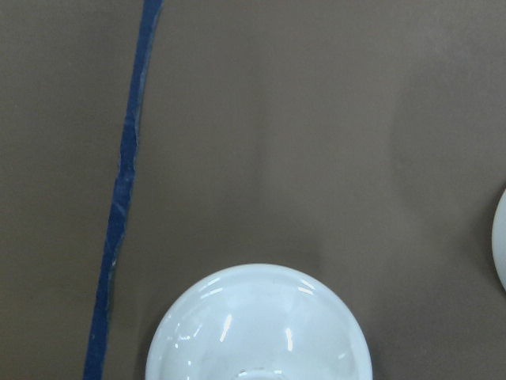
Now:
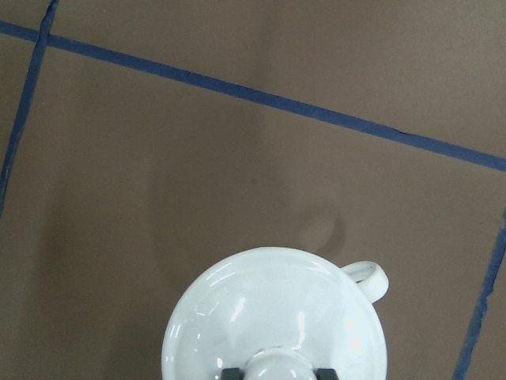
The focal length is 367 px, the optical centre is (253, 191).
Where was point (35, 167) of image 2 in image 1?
[187, 69]
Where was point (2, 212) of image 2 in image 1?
[140, 148]
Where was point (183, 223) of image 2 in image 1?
[436, 127]
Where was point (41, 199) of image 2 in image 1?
[203, 118]
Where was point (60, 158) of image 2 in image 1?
[227, 50]
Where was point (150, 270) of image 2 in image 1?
[393, 207]
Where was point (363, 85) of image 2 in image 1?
out of view
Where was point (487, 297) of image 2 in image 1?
out of view
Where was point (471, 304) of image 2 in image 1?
out of view
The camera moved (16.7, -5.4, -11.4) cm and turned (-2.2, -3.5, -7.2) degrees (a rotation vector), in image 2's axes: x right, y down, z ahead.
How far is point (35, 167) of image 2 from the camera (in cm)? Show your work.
Match in image 1: (187, 69)
Lens distortion: small
Without the rotation = (187, 69) rotated by (2.2, 3.5, 7.2) degrees = (226, 48)
Shift in x = 226 - 35 = 191 px
Pixels from centre = 226 - 253 = -27 px
Depth = (focal length × move right - pixels from centre × move ahead) / shift = (367 × 16.7 - (-27) × (-11.4)) / 191 = (6128.9 - 307.8) / 191 = 5821.1 / 191 = 30.5 cm
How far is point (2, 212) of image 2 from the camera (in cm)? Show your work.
Match in image 1: (140, 148)
Lens distortion: small
Without the rotation = (140, 148) rotated by (2.2, 3.5, 7.2) degrees = (171, 122)
Shift in x = 171 - 2 = 169 px
Pixels from centre = 171 - 253 = -82 px
Depth = (focal length × move right - pixels from centre × move ahead) / shift = (367 × 16.7 - (-82) × (-11.4)) / 169 = (6128.9 - 934.8) / 169 = 5194.1 / 169 = 30.7 cm
